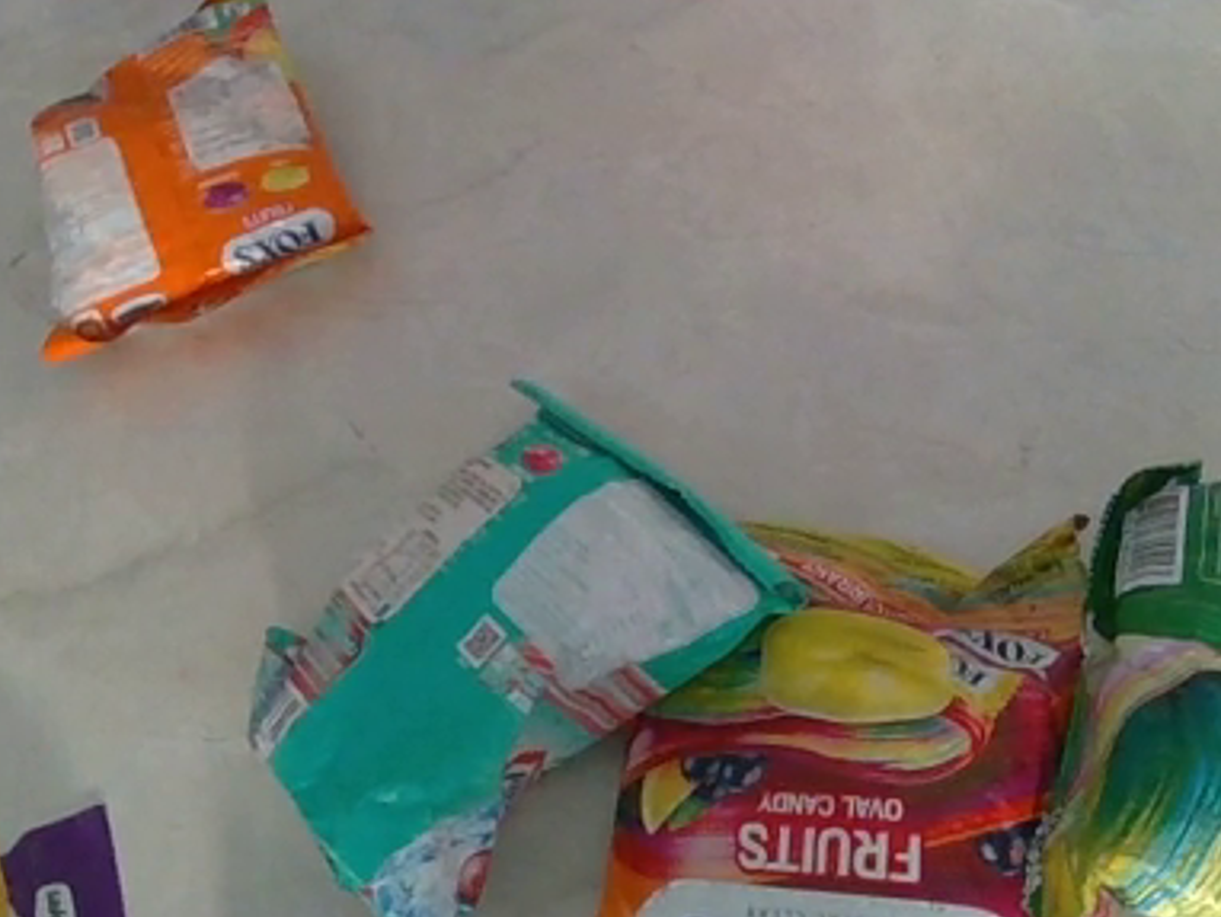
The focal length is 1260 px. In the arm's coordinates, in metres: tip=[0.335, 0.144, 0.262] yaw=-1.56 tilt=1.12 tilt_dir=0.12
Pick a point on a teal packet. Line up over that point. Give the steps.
Teal packet: at (503, 643)
Going straight down, the gripper lands: below the picture
Offset right in the picture ≈ -0.074 m
Offset up in the picture ≈ 0.121 m
Picture right, in the arm's axes = (cos(yaw), sin(yaw)) = (cos(-1.56), sin(-1.56)) = (0.011, -1.000)
Picture up, in the arm's axes = (-sin(yaw), cos(yaw)) = (1.000, 0.011)
Move = offset right × picture right + offset up × picture up = -0.074 × (0.011, -1.000) + 0.121 × (1.000, 0.011) = (0.120, 0.075) m
Target = tip + move = (0.335, 0.144) + (0.120, 0.075) = (0.455, 0.219) m
Distance to move = √(0.120² + 0.075²) = 0.142 m
Already lined up (within 0.02 m)? 0.142 ≥ 0.02, so no
